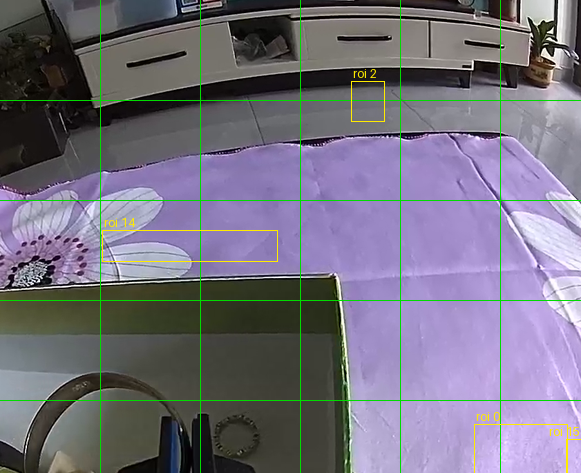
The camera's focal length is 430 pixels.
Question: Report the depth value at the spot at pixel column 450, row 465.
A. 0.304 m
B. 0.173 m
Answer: B

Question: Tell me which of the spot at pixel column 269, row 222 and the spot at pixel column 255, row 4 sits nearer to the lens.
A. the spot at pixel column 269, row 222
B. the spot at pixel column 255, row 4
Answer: A

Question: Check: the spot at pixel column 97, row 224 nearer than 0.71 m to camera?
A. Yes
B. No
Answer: A

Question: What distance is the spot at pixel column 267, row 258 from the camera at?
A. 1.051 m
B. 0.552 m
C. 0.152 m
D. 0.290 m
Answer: D

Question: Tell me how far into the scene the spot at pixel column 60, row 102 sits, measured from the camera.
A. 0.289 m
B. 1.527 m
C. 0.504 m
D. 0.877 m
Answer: B

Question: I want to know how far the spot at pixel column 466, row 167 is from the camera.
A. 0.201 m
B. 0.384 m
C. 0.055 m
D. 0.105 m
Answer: B

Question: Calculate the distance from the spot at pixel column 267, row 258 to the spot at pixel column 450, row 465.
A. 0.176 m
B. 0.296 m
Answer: A

